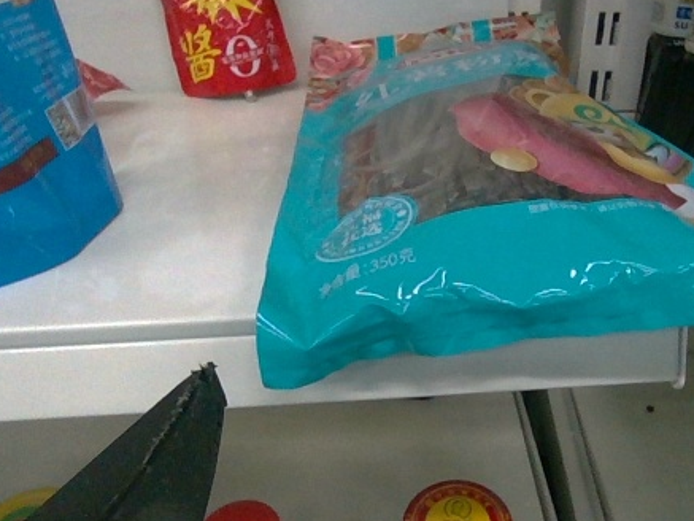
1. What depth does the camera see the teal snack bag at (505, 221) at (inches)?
About 9.0 in.
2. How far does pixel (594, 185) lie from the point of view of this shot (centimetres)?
About 24.3 cm.
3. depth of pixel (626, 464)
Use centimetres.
About 53.8 cm.
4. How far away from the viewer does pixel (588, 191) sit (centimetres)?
About 24.0 cm.
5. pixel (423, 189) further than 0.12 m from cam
Yes.
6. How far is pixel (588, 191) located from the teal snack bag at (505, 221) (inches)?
About 1.6 in.
